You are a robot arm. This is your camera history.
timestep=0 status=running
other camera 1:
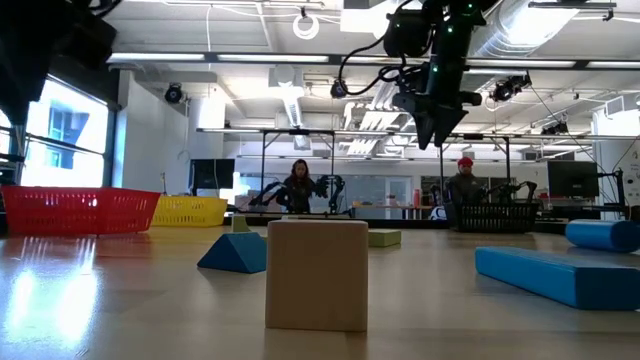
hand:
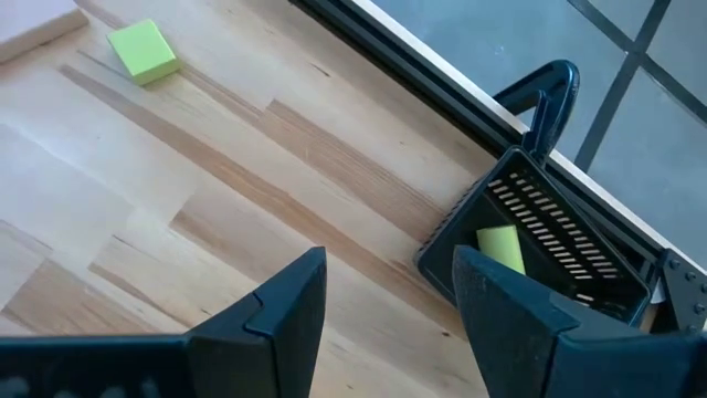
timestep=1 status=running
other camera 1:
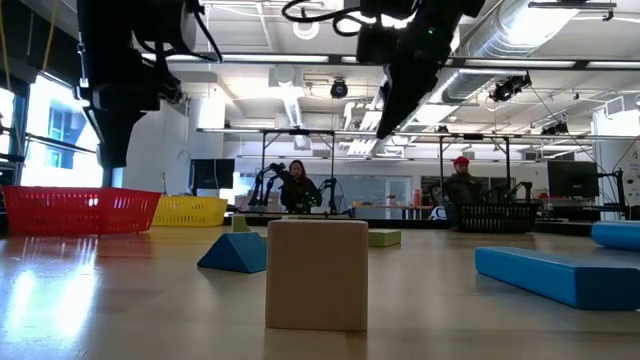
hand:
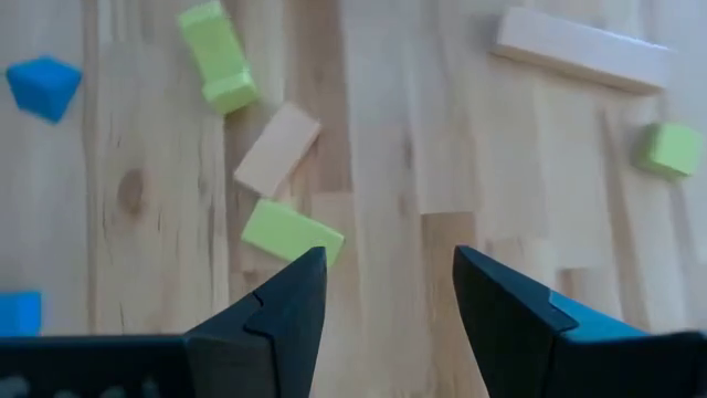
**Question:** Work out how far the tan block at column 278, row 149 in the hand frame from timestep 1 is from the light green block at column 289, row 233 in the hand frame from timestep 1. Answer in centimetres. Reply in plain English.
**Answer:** Roughly 5.7 centimetres in a straight line.

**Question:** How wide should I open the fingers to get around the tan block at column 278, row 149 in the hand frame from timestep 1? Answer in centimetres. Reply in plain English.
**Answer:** About 3.3 centimetres across.

